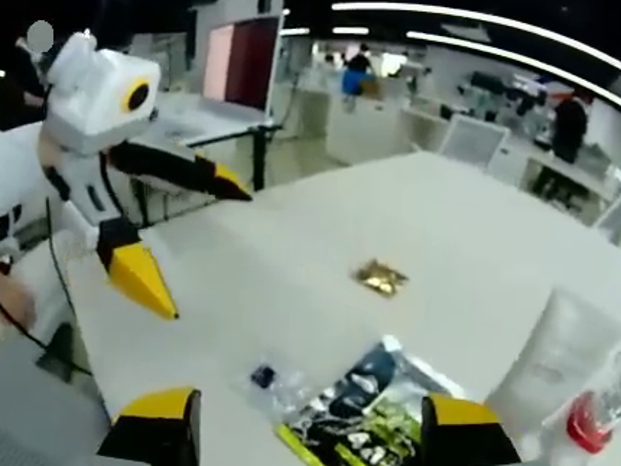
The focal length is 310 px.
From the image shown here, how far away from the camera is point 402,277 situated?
1.370 feet

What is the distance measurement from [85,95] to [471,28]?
5.047 meters

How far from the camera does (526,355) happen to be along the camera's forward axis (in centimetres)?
13.1

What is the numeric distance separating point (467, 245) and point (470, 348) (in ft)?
0.836

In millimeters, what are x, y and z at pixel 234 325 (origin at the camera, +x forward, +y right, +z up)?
(319, -84, -102)

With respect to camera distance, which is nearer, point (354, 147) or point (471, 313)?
point (471, 313)

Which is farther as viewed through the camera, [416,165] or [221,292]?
[416,165]

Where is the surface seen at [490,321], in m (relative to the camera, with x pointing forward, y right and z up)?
(0.349, 0.244, -0.115)

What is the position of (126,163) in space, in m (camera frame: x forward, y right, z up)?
(0.211, -0.148, 0.059)

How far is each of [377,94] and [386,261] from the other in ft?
8.852

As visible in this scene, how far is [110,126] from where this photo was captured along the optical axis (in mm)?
165

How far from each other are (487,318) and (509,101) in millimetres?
4524

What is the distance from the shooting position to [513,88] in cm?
331.2

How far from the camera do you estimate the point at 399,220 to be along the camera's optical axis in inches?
22.44

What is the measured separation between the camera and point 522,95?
325.6 cm

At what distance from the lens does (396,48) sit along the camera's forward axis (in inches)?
164.77

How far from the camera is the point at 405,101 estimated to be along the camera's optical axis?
2551 millimetres

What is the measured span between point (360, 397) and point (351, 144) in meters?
2.756

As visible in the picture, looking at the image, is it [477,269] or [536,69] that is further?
[536,69]

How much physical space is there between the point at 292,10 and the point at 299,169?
10.964 feet

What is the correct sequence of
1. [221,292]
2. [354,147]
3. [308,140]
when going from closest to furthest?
[221,292]
[354,147]
[308,140]

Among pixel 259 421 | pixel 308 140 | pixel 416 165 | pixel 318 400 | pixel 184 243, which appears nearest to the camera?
pixel 259 421

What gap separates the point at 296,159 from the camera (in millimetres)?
3112
